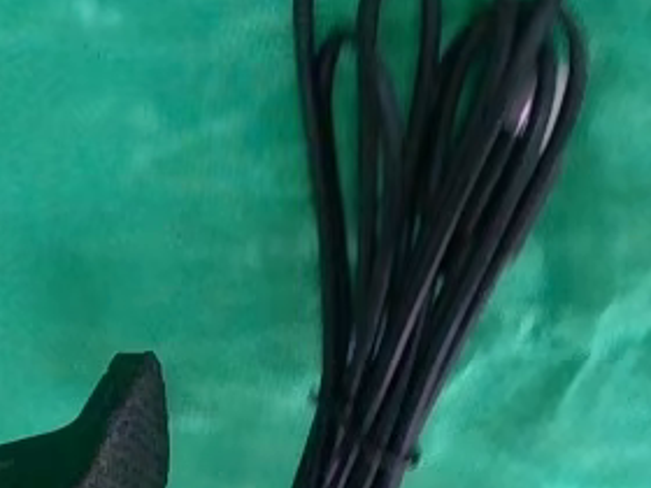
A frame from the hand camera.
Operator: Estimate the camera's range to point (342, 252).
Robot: About 17.5 cm.
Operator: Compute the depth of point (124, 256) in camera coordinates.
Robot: Around 18.3 cm.
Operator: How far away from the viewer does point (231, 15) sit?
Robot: I'd say 17.0 cm.
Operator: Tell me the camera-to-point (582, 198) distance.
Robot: 17.2 cm or so.
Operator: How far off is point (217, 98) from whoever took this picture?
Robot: About 17.5 cm.
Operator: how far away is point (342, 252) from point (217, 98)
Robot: Just about 3.3 cm.
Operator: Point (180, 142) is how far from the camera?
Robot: Roughly 17.7 cm.
